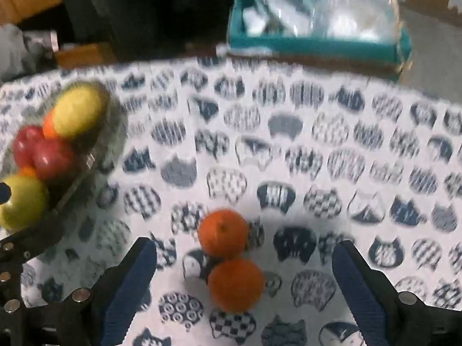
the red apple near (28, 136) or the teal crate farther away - the teal crate
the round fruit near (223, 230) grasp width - 4.2 cm
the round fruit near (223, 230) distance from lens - 21.4 cm
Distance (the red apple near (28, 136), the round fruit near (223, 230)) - 32.3 cm
